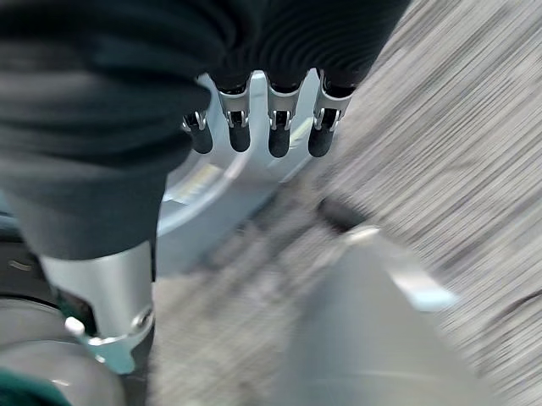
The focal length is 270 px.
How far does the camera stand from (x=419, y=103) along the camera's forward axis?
542mm

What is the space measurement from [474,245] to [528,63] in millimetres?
359

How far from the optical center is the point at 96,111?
44 millimetres

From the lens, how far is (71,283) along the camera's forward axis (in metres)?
0.063

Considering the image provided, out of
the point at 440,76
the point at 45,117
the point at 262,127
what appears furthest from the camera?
the point at 440,76

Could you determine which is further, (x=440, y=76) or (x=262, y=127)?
(x=440, y=76)

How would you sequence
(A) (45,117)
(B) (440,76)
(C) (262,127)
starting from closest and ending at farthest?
(A) (45,117) < (C) (262,127) < (B) (440,76)

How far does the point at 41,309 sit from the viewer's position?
295mm

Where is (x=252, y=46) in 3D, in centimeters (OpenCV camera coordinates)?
(-0.1, -4.3, 6.9)

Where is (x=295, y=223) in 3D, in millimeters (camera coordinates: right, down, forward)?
(81, 17, 586)

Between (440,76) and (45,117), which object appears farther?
(440,76)

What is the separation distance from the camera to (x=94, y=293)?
0.066 metres

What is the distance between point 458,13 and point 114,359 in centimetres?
79.5

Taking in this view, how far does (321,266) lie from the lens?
55.2cm

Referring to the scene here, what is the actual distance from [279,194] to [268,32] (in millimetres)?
525

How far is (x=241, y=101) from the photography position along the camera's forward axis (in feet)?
0.441

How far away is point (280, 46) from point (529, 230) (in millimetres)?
636

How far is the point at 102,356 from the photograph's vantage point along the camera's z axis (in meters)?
0.094

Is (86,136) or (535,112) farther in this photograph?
(535,112)

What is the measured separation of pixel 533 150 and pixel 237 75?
2.117 feet

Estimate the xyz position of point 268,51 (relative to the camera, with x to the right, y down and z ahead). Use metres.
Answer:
(0.003, -0.044, 0.072)

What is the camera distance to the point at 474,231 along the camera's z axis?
1.639ft

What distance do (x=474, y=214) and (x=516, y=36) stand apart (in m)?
0.357
